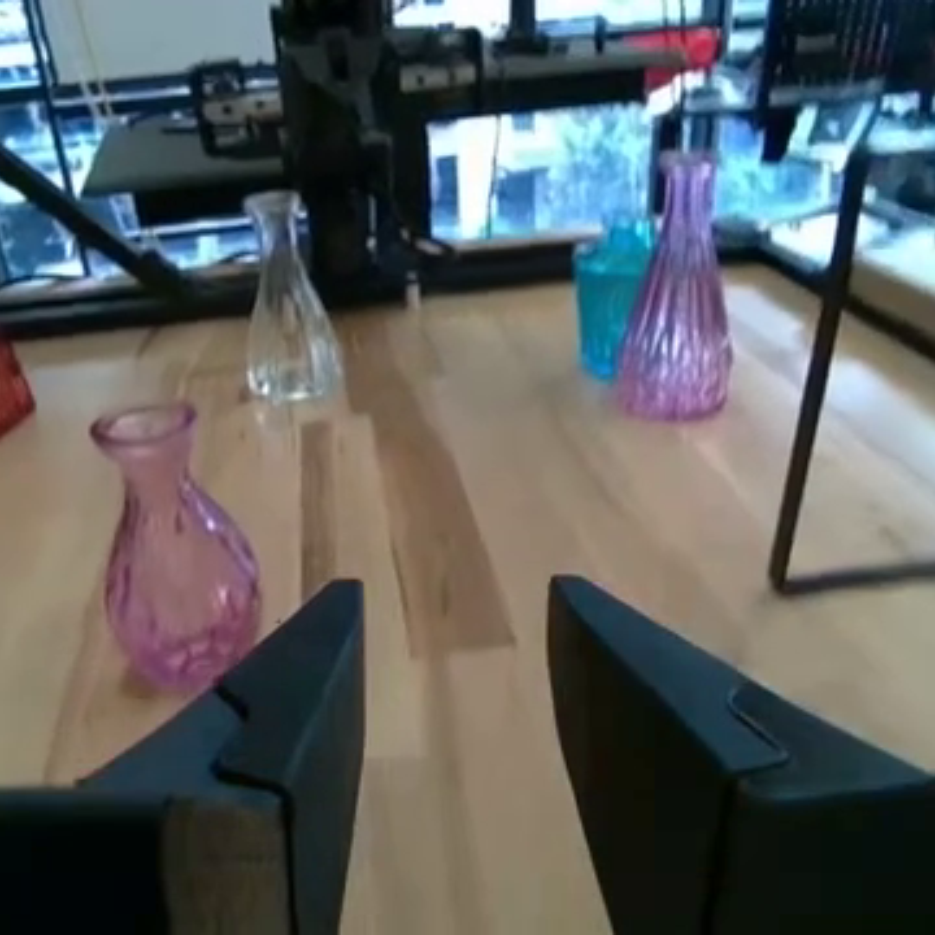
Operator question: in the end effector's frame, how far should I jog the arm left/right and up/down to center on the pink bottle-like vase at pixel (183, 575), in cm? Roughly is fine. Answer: left 8 cm, then down 9 cm
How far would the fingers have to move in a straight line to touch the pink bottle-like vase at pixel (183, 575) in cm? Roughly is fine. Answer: 22 cm
